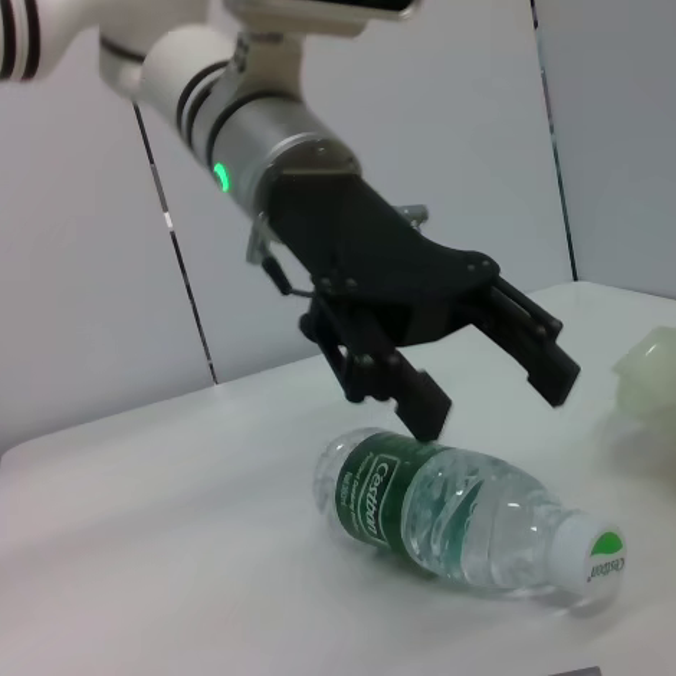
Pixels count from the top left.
[INFO] the bottle physical width (centimetres): 6.1
[INFO] distance from camera to the bottle (centimetres): 39.2
